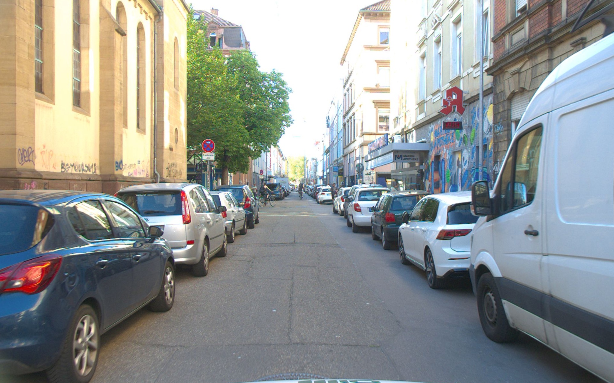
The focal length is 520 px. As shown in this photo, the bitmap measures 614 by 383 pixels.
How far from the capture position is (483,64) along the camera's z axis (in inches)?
615

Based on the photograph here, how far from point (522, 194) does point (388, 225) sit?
26.8 ft

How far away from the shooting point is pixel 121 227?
16.5 ft

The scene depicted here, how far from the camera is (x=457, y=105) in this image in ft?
58.5

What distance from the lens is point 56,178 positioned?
13678 mm

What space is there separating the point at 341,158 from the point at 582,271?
63.8 meters

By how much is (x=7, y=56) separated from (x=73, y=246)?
9078 mm

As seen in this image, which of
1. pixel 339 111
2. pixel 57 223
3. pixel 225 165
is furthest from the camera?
pixel 339 111

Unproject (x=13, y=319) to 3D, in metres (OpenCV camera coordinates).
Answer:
(-1.97, 0.83, 3.41)

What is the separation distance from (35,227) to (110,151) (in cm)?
1436

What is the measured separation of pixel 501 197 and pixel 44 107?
12.1m

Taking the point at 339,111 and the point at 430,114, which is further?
the point at 339,111

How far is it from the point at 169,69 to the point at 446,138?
42.6 feet

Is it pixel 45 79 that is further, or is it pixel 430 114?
pixel 430 114

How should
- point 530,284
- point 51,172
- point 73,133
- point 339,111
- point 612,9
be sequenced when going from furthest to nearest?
point 339,111 > point 73,133 > point 51,172 > point 530,284 > point 612,9

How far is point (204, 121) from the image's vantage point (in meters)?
28.3

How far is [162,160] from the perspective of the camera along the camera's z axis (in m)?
23.4

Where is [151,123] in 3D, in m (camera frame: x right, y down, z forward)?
(-7.14, -2.77, 22.95)

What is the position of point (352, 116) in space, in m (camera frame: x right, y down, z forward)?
(4.30, -7.38, 55.04)

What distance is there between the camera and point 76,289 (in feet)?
12.1

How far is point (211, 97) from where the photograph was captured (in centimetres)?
2868

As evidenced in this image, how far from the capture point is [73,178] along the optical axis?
48.3 ft

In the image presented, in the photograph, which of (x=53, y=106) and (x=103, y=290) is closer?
(x=103, y=290)
